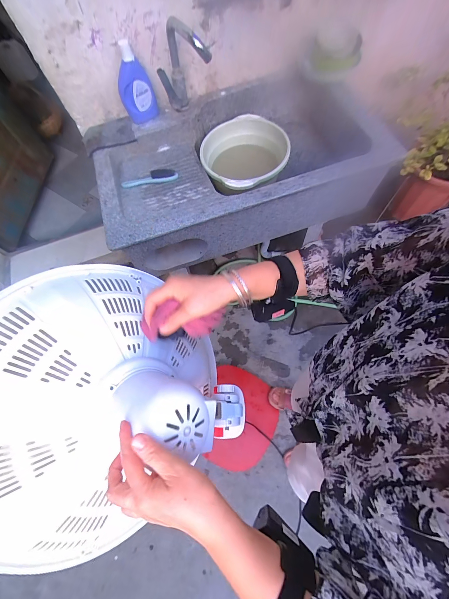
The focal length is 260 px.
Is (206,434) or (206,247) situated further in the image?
(206,247)

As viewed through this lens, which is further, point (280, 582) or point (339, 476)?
point (339, 476)

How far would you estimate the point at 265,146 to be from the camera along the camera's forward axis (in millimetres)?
931

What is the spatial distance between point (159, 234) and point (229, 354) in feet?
2.659

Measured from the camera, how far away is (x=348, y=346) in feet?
1.086

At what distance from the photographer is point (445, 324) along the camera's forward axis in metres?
0.225

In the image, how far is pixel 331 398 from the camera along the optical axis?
0.318 m

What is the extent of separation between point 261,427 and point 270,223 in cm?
89.2

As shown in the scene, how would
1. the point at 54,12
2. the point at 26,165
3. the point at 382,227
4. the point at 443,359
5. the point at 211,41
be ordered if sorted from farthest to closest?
the point at 26,165 > the point at 211,41 > the point at 54,12 > the point at 382,227 > the point at 443,359

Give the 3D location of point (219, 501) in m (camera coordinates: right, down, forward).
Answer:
(-0.005, 0.199, 0.253)

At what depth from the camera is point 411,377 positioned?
9.28 inches

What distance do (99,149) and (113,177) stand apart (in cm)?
12.2

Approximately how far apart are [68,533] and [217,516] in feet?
0.900

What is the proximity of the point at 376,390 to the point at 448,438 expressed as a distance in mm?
61

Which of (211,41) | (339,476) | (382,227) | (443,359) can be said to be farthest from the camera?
(211,41)

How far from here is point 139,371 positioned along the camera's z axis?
0.386m

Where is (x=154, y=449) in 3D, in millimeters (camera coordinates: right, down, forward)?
(-73, 156, 266)

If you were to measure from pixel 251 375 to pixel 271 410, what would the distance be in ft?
0.596

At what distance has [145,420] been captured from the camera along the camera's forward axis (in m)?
0.292

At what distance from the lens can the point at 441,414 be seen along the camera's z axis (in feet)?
0.699

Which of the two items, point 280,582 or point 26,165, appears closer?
point 280,582

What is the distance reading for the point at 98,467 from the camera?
356mm

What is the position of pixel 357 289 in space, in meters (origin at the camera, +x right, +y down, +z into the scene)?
(0.194, -0.014, 0.374)
